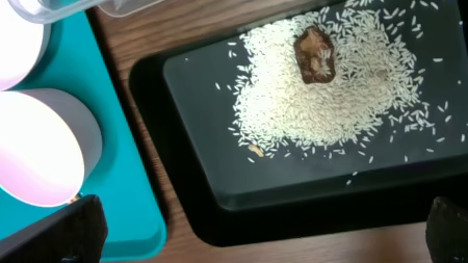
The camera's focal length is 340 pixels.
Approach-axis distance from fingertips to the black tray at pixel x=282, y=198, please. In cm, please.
Something like 18.2 cm.
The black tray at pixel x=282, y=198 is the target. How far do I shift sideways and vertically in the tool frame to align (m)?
Shift 0.016 m right and 0.158 m down.
